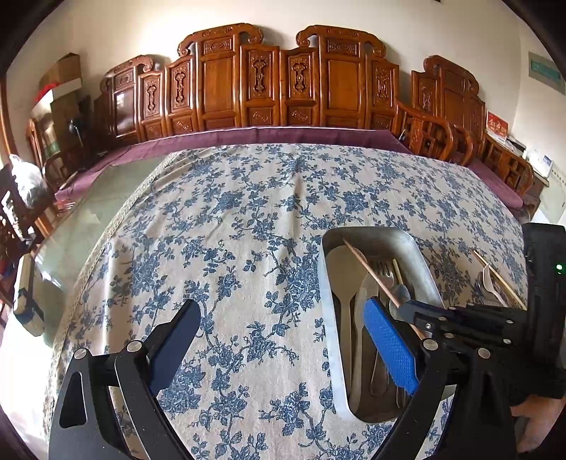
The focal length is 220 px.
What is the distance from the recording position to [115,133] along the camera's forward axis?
3.523ft

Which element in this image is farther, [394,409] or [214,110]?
[214,110]

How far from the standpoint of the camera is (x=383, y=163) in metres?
0.511

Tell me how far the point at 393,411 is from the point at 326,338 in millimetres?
112

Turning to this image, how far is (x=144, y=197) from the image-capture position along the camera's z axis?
0.410 metres

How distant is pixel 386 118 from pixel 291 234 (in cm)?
117.2

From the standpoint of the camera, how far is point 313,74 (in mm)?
931

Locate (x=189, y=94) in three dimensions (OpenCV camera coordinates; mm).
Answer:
(-551, -868, 988)

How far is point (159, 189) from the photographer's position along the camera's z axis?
429 mm

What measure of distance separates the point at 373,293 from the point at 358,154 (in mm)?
447

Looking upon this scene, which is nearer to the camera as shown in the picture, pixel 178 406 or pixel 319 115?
pixel 178 406

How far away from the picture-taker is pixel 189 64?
2.893 ft

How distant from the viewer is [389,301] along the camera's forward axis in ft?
0.734

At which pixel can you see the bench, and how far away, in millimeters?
[221,94], 1002 millimeters

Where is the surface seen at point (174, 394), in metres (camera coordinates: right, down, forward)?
(-0.111, 0.157, 0.161)

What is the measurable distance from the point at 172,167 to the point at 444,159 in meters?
0.964

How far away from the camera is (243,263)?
284mm

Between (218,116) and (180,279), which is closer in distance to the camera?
(180,279)
